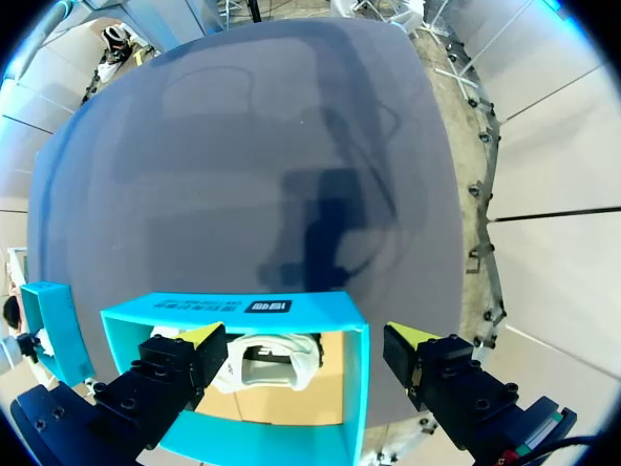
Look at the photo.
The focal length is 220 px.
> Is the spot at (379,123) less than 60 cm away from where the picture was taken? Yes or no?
yes
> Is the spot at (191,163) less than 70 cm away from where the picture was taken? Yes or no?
yes
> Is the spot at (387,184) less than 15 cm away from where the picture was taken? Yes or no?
no
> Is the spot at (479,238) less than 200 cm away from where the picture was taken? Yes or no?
yes
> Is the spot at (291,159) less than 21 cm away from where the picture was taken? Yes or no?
no
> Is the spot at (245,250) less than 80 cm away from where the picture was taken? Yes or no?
yes
